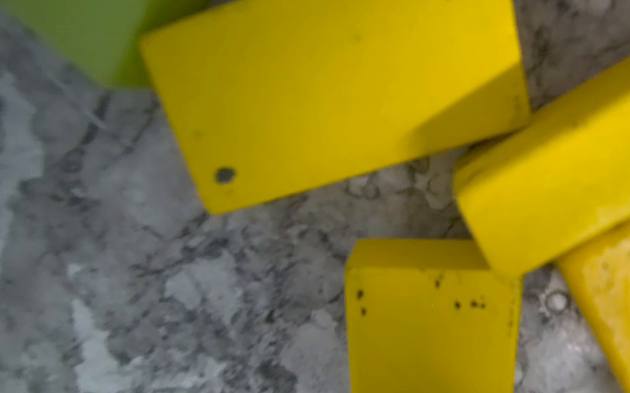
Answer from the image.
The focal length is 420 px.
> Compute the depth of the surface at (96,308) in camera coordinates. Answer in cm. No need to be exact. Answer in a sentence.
From the lens, the surface at (96,308) is about 11 cm away.
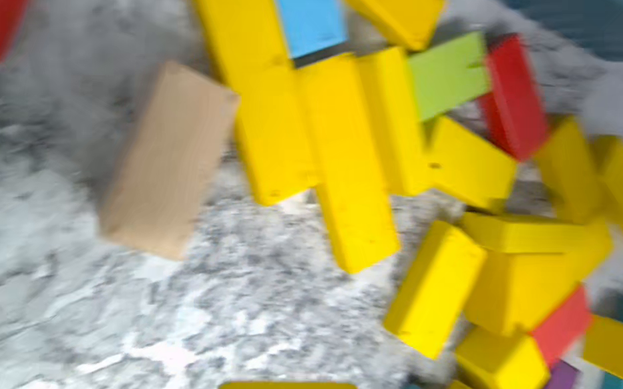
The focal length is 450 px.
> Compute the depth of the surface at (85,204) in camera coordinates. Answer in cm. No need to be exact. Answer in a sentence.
From the lens, the surface at (85,204) is about 16 cm away.
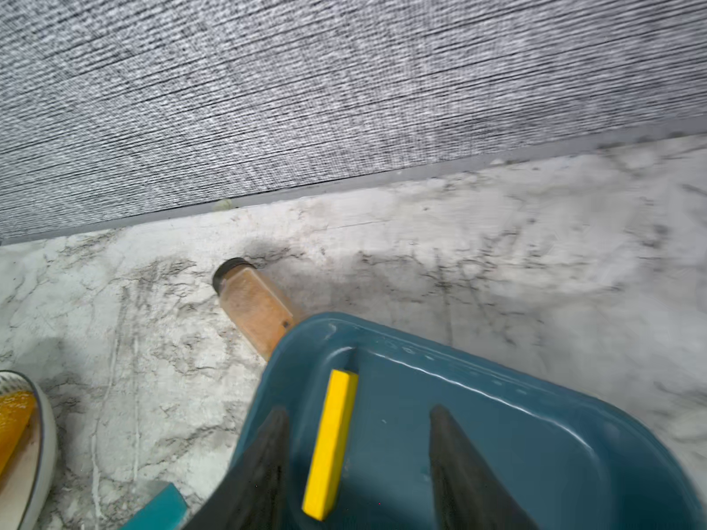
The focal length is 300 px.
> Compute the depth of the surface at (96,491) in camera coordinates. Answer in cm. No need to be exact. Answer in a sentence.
From the lens, the surface at (96,491) is about 30 cm away.
